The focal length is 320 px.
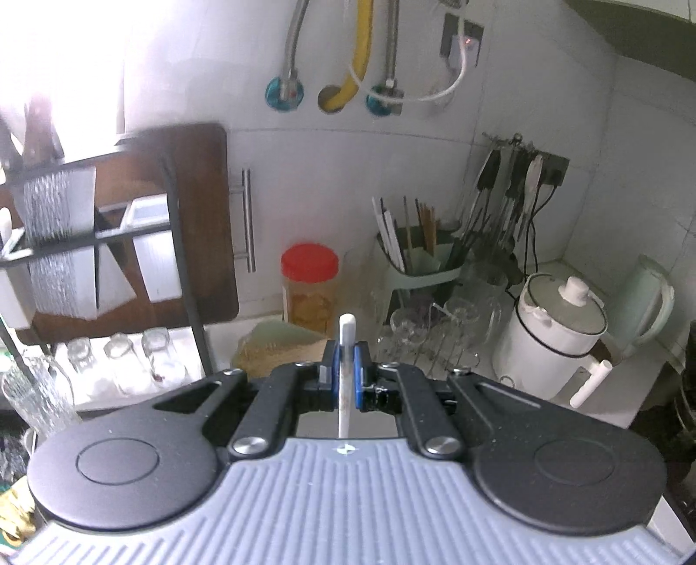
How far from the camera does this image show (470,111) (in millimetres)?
552

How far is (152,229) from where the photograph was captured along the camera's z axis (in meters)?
0.283

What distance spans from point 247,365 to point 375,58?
50.5cm

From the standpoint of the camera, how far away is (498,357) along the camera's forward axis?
552 mm

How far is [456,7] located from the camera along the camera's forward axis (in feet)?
1.097

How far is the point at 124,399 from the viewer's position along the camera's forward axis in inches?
15.37

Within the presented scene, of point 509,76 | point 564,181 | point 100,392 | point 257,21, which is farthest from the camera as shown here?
point 564,181

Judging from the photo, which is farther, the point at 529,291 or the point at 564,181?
the point at 564,181

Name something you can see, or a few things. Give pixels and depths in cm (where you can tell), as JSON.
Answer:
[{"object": "thin white chopstick", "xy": [346, 347]}, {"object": "green utensil holder", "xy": [417, 265], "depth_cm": 59.4}]

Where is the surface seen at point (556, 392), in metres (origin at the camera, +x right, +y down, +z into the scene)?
(0.389, 0.223, 0.491)

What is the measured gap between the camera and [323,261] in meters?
0.515

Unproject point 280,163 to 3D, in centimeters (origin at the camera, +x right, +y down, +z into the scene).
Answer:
(-10.3, -16.8, 47.4)

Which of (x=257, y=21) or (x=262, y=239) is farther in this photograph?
(x=262, y=239)

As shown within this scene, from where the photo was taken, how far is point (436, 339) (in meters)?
0.530

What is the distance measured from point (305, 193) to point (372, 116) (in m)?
0.169

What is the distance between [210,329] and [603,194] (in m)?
1.197

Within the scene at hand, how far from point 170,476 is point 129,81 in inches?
18.96

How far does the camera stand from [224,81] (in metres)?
0.373
